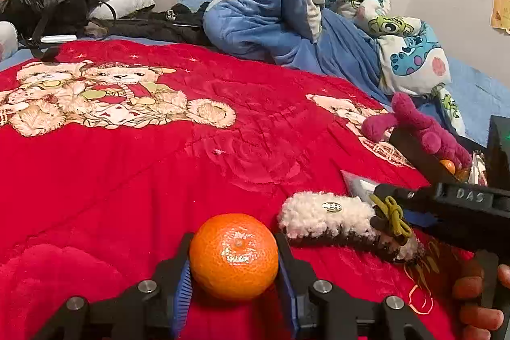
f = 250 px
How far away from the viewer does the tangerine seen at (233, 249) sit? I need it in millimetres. 93
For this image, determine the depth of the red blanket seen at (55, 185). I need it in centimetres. 13.4
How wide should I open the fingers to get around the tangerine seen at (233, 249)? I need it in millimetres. 36
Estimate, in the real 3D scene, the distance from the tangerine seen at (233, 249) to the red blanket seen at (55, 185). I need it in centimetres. 12.7
